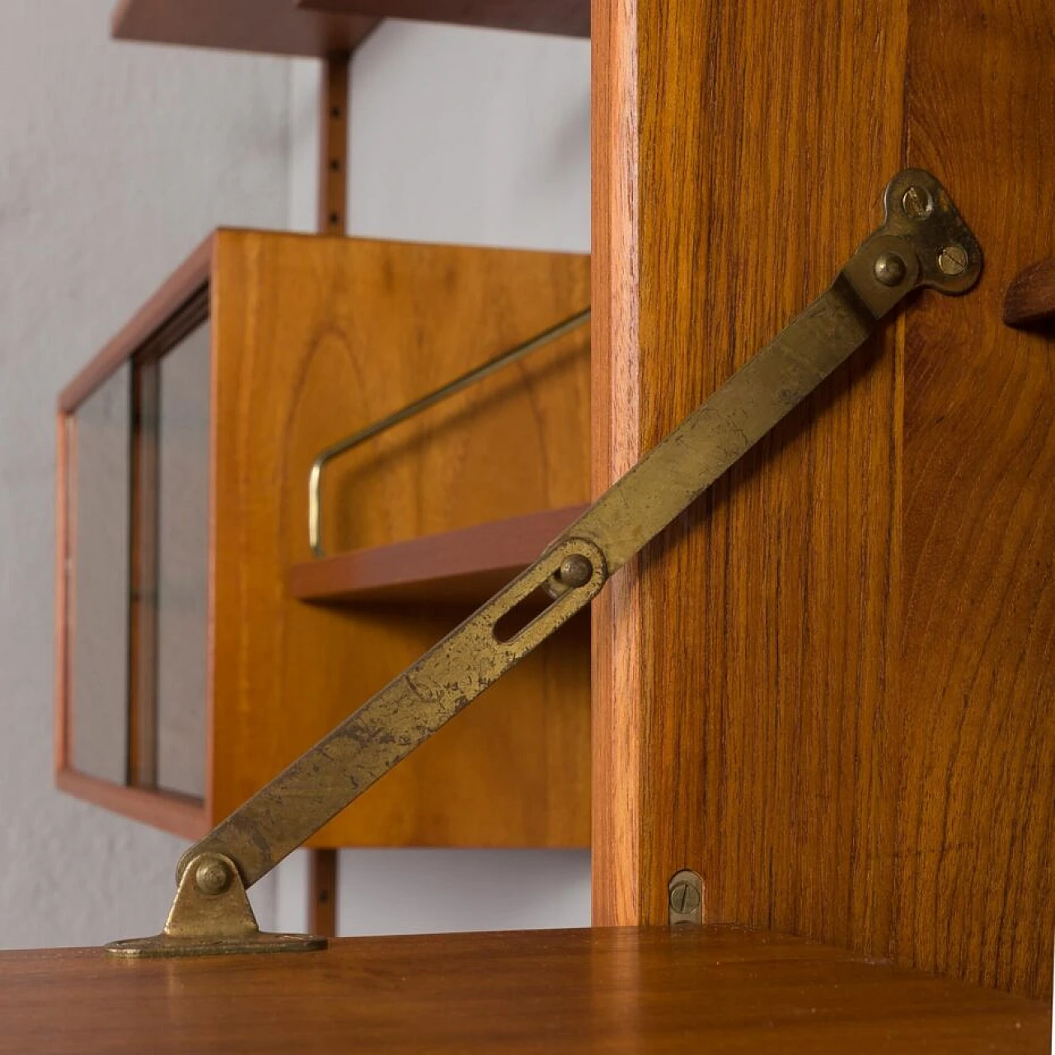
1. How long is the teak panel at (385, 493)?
1.2 feet
